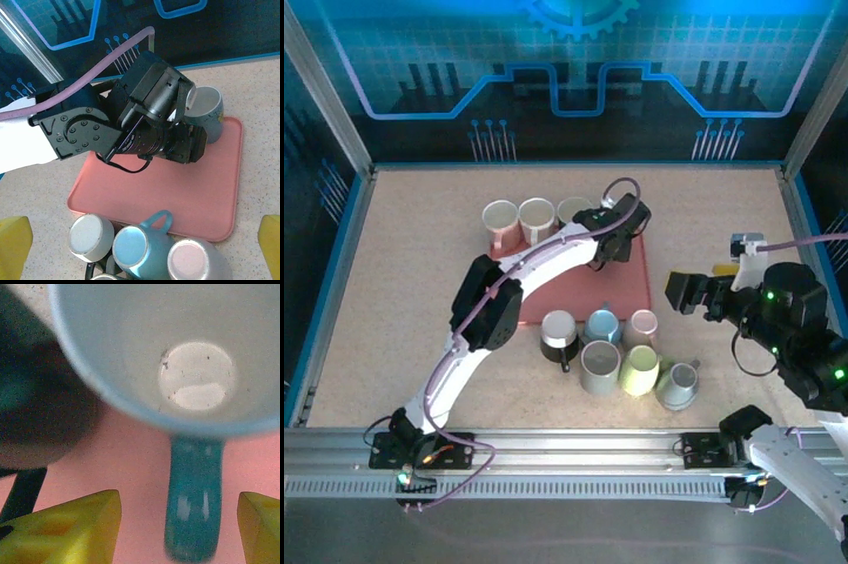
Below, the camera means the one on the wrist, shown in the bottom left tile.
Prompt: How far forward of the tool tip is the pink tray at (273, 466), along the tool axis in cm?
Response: 5.1 cm

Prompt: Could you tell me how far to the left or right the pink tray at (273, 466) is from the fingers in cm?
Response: Right by 5.9 cm

